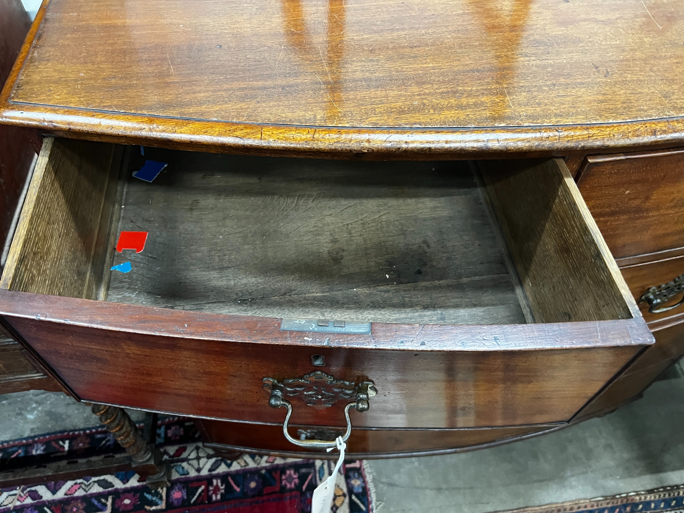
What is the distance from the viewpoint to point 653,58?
22.4 inches

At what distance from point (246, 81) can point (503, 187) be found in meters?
0.40

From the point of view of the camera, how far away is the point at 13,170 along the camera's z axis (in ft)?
2.37

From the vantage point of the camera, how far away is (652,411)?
3.53ft

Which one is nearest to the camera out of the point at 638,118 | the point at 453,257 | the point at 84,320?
the point at 84,320

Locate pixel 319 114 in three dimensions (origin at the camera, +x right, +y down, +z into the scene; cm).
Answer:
(-2, -14, 49)

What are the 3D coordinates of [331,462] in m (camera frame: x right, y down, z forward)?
(-0.02, 0.41, 0.98)

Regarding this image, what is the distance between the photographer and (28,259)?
1.61ft

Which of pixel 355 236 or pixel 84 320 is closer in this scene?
pixel 84 320

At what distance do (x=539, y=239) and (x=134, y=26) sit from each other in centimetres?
57

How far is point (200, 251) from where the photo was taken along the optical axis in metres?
0.70

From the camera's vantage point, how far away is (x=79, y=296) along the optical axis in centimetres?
60

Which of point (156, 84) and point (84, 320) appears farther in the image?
point (156, 84)

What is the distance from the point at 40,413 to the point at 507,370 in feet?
3.34

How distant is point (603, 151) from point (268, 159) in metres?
0.52

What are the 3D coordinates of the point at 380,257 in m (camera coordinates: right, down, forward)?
(0.06, 0.00, 0.71)

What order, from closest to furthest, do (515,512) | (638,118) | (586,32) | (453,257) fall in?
1. (638,118)
2. (586,32)
3. (453,257)
4. (515,512)

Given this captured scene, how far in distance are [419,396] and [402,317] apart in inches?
6.6

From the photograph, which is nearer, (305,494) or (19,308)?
(19,308)

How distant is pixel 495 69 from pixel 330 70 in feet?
0.61

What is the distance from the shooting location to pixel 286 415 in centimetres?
48

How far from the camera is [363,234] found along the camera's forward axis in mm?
731

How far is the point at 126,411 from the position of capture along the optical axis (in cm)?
98
